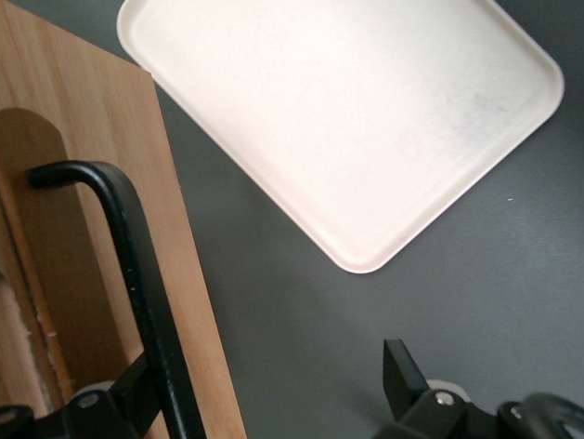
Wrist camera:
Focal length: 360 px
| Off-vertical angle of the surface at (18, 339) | 79° |
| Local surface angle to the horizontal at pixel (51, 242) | 89° |
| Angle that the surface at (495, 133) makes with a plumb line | 89° |
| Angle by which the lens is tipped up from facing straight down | 14° |
